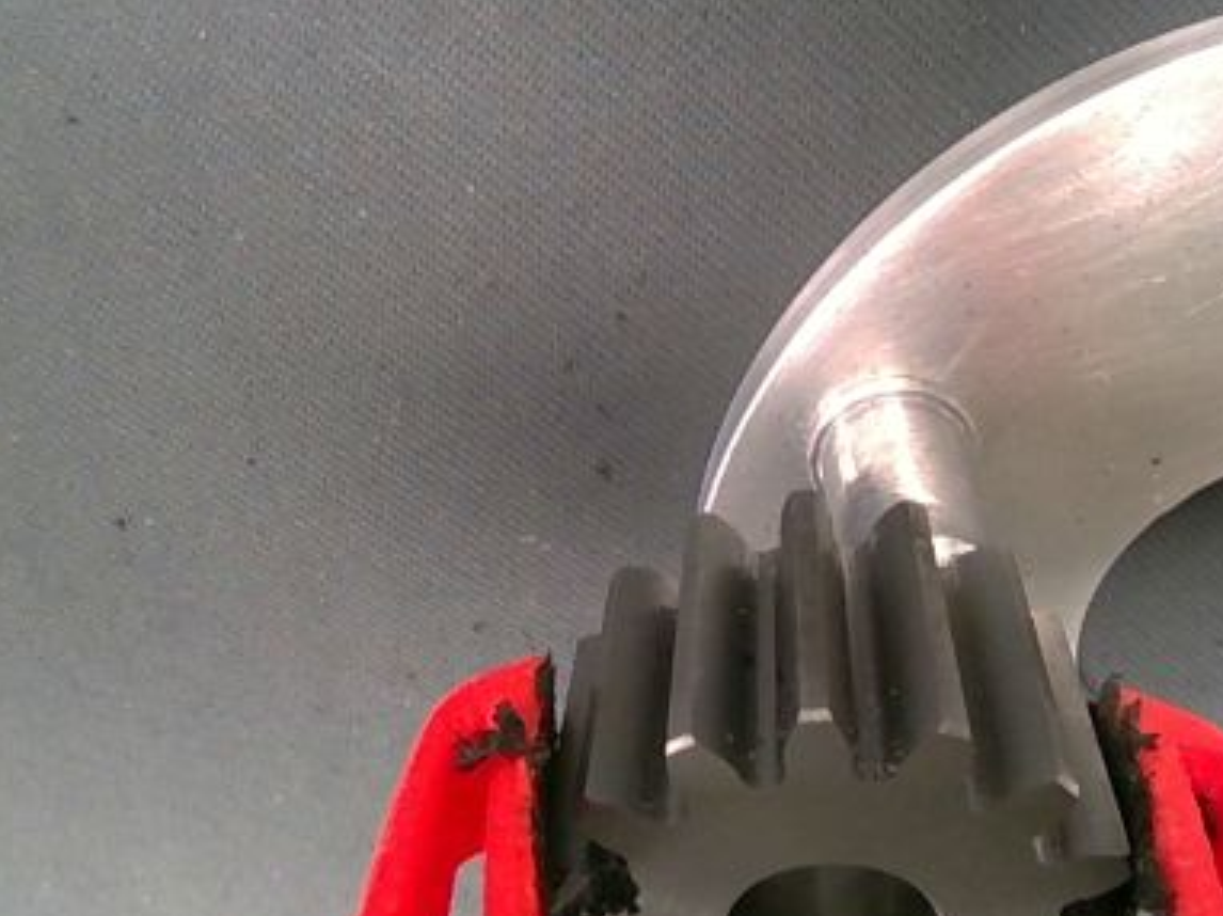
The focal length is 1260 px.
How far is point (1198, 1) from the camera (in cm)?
11.5
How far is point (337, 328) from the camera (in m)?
0.135
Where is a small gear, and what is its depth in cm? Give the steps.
Pixel: (840, 767)
Edges: (558, 799), (1112, 799)
Size in the image = 1112 − 558 = 554 px
Real size ≈ 3.6 cm
Distance = focal length × real size / size in the image = 1260 × 3.6 / 554 = 8.2 cm
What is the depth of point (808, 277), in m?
0.130
